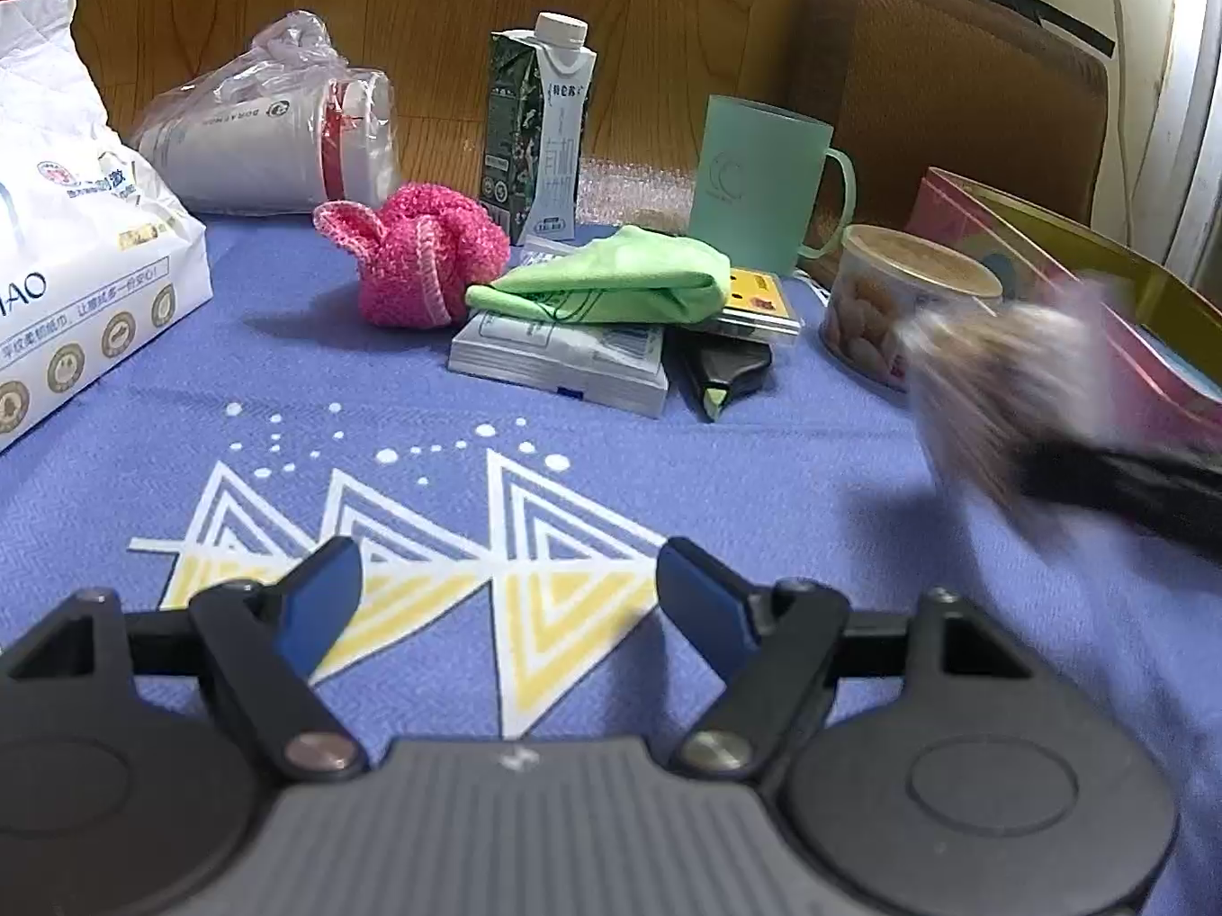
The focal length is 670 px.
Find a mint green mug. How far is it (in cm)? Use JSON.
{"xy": [759, 187], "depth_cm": 36.4}
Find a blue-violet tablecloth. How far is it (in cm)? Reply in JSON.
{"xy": [51, 498], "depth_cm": 15.9}
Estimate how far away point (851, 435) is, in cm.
23.4
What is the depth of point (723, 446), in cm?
22.1
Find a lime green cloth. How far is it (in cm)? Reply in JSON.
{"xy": [610, 286], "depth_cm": 24.5}
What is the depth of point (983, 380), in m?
0.140
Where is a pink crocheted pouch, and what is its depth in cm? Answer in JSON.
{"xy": [411, 264], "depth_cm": 24.2}
